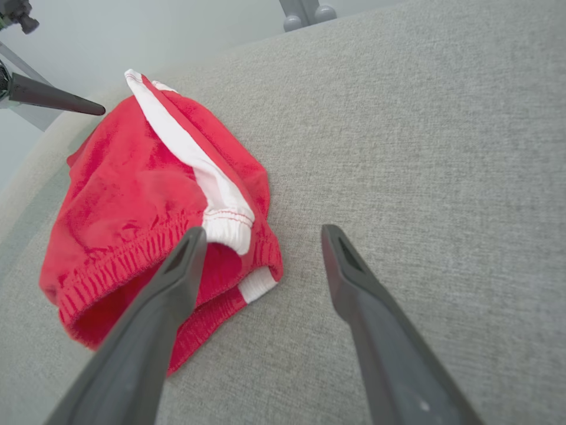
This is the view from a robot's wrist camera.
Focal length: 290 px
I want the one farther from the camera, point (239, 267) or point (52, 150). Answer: Point (52, 150)
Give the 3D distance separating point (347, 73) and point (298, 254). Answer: 14.2 cm
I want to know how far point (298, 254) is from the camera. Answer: 15.7 cm
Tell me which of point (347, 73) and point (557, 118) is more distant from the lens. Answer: Point (347, 73)
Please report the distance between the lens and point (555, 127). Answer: 14.0 cm
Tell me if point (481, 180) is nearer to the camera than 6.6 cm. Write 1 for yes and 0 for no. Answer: 0
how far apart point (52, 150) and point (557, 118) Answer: 54.3 cm
